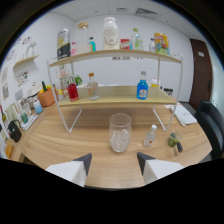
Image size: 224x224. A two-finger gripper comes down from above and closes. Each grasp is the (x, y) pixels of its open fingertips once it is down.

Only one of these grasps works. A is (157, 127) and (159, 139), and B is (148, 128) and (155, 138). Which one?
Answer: B

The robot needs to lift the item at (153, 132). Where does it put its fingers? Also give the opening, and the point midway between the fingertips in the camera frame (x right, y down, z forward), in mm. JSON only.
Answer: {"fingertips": [[143, 133], [160, 134]], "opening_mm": 64, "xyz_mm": [138, 74, 274]}

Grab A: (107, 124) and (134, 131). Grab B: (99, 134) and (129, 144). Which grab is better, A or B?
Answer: A

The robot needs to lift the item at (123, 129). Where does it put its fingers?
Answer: [[106, 127], [133, 127]]

